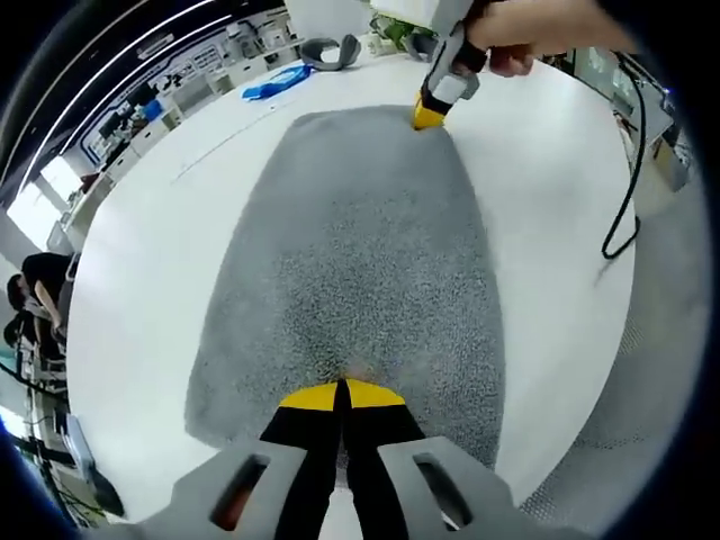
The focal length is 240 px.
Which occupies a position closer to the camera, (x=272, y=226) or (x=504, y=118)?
(x=272, y=226)

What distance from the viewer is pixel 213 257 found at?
193 millimetres

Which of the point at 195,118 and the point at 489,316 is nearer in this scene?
the point at 489,316

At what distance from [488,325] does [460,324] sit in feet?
0.06

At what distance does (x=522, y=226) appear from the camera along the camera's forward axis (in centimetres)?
14.8

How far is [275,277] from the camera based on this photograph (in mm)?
154

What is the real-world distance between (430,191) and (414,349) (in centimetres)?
11.5

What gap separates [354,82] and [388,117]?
25.0cm

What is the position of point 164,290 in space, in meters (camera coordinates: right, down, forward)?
(-0.190, 0.017, 0.189)

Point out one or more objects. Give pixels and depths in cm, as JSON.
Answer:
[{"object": "towel", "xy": [360, 259], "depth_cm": 14.8}]

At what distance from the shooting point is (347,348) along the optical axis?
0.406 feet

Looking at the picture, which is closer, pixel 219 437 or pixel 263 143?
pixel 219 437

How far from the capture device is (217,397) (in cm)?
12.1

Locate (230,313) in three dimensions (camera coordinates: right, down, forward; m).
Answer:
(-0.083, 0.027, 0.148)

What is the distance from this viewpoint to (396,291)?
0.13m

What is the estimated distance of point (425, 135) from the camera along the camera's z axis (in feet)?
0.65

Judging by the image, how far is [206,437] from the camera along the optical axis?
111 millimetres

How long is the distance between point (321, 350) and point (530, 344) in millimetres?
128
